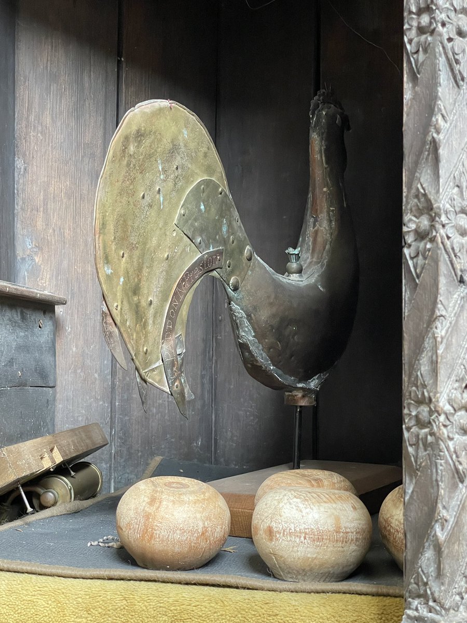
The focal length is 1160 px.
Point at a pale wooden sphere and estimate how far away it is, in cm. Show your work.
Pixel: (311, 533)
Opposite edges: (251, 528), (370, 538)
Size in the image = √((370 − 251)² + (538 − 528)²) = 119 px
Physical size ≈ 13.6 cm
Depth = focal length × physical size / size in the image = 1160 × 13.6 / 119 = 132.6 cm
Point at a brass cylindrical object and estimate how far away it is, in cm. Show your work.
Pixel: (68, 485)
Opposite edges: (32, 499), (100, 473)
Size in the image = √((100 − 32)² + (499 − 473)²) = 73 px
Physical size ≈ 10.9 cm
Depth = focal length × physical size / size in the image = 1160 × 10.9 / 73 = 173.2 cm
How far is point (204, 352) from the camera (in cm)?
204.8
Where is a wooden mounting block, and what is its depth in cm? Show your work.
Pixel: (353, 471)
Opposite edges: (224, 498), (401, 473)
Size in the image = √((401 − 224)² + (498 − 473)²) = 179 px
Physical size ≈ 26.0 cm
Depth = focal length × physical size / size in the image = 1160 × 26.0 / 179 = 168.5 cm
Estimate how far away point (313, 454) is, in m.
1.96
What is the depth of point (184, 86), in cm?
202.3
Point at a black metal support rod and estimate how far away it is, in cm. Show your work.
Pixel: (297, 438)
Opposite edges: (296, 468), (298, 405)
Size in the image = √((298 − 296)² + (468 − 405)²) = 63 px
Physical size ≈ 9.7 cm
Depth = focal length × physical size / size in the image = 1160 × 9.7 / 63 = 178.6 cm
